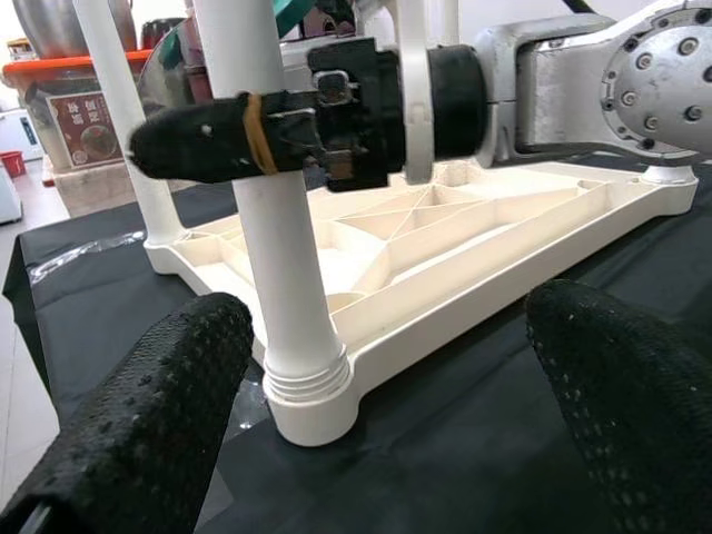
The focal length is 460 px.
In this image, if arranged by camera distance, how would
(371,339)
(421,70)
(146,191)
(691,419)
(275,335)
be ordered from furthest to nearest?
(146,191)
(371,339)
(275,335)
(421,70)
(691,419)

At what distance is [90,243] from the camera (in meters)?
0.63

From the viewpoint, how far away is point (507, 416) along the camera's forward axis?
250mm

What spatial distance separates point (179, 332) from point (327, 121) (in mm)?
118

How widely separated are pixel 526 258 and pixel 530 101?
14.8cm

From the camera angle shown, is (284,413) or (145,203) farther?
(145,203)

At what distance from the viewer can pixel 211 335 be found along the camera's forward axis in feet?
0.27

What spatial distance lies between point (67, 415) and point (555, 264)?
1.193 feet

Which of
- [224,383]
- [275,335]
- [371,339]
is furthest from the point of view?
[371,339]

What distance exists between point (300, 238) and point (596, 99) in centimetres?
13.4

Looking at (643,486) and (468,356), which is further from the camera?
(468,356)

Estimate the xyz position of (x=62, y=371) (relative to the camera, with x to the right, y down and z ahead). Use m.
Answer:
(-0.239, 0.084, 0.364)

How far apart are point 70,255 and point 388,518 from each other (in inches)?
22.22

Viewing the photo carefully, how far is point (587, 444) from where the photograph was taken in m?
0.08

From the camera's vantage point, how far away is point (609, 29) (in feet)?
0.55

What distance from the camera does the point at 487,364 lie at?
0.29m

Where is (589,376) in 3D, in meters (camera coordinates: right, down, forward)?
(0.041, 0.019, 0.079)

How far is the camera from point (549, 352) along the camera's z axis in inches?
3.63

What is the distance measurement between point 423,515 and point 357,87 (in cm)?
19.0

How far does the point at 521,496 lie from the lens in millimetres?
209

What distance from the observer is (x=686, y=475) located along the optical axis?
0.06m

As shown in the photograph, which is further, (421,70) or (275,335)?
(275,335)

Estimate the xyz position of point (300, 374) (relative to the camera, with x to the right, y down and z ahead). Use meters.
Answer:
(-0.030, 0.055, 0.234)
